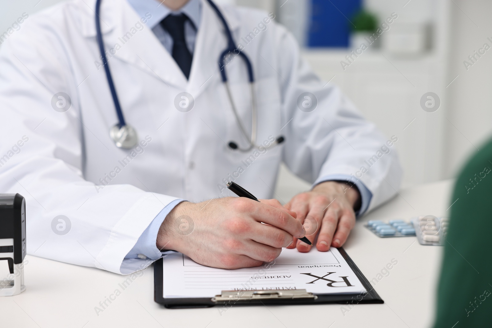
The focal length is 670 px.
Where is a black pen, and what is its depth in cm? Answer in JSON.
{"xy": [250, 195], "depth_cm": 77.1}
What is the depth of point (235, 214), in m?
0.728
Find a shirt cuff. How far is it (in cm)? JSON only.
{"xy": [151, 237], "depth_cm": 73.9}
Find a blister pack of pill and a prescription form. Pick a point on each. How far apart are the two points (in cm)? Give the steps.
Blister pack of pill: at (391, 228), depth ≈ 85.6 cm
Prescription form: at (263, 277), depth ≈ 69.8 cm
Gap in the image plane ≈ 17.2 cm
Depth gap = 85.6 − 69.8 = 15.8 cm
Distance = √(gap in the image plane² + depth gap²) = √(17.2² + 15.8²) = 23.4 cm
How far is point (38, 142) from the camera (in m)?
0.885
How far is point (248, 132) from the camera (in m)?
1.134
